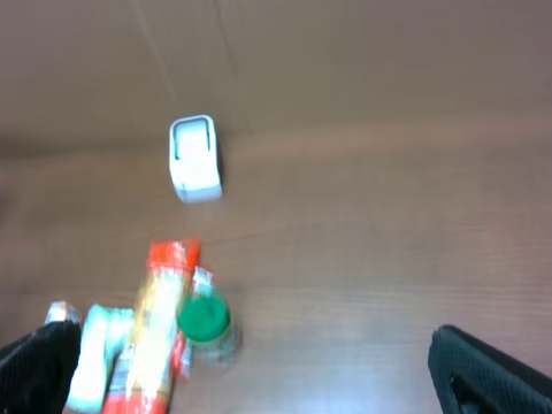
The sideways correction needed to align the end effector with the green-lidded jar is 2.4 inches to the left.
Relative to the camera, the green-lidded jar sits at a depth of 17.9 inches.
